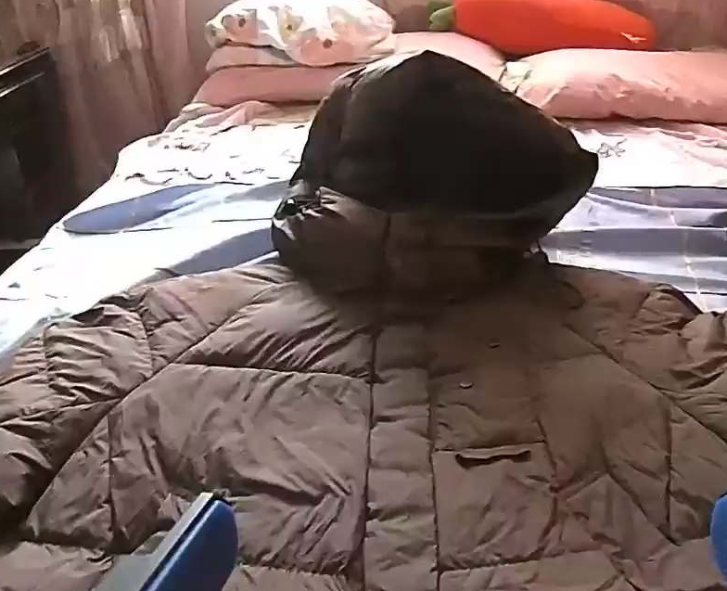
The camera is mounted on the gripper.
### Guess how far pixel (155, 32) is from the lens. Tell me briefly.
Looks like 1502 mm.

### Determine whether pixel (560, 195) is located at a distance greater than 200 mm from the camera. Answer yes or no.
yes

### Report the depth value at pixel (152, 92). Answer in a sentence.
The depth is 1578 mm.

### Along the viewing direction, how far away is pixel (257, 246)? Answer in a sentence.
Pixel (257, 246) sits about 678 mm away.

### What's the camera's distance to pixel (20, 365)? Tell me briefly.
Looks like 412 mm.

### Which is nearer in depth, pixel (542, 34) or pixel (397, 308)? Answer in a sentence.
Pixel (397, 308) is closer.

